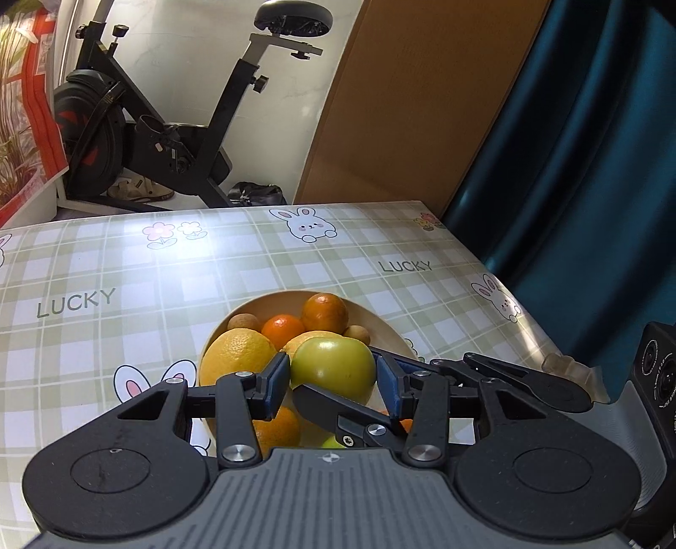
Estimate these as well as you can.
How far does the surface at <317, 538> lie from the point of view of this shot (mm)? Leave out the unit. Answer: 38
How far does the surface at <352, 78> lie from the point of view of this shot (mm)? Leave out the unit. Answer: 463
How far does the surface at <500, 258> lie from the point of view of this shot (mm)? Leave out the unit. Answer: 572
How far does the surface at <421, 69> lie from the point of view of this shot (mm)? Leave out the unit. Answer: 439
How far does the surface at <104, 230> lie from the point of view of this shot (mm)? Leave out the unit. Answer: 309
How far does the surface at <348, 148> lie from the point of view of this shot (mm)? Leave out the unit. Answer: 561
